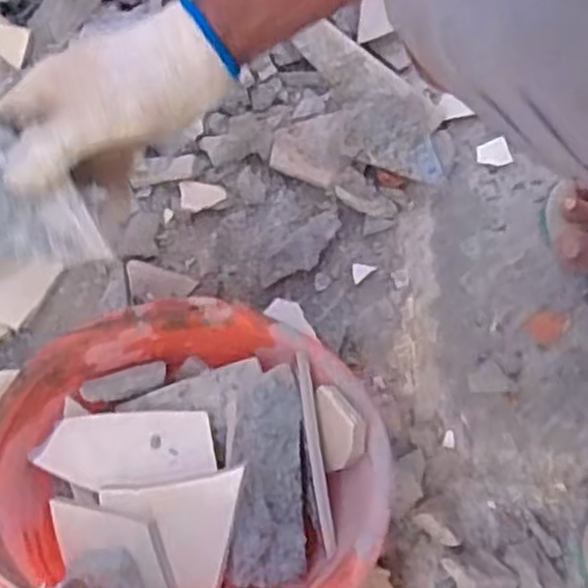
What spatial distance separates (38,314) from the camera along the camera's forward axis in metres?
0.648

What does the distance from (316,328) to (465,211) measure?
17.5 cm

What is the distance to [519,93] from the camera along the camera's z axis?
1.208 ft

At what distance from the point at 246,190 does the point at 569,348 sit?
311 mm

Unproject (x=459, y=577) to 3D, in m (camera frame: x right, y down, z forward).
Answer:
(0.131, 0.224, 0.644)

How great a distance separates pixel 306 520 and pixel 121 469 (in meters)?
0.129

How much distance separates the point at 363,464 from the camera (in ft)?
1.673

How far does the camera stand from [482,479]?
26.10 inches

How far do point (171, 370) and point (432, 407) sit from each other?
234 mm

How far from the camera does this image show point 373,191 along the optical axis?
2.245 feet

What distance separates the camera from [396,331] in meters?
0.686

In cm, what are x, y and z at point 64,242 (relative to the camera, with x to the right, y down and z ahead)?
(-13.3, -3.0, 43.7)

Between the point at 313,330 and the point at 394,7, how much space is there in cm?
35.1

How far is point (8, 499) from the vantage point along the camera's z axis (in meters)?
0.489

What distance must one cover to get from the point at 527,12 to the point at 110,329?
33.5 centimetres

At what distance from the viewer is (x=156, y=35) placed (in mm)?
430

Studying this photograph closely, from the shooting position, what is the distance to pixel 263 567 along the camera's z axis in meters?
0.499

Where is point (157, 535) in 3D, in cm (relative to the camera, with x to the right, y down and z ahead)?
(-8.4, 14.6, 47.8)
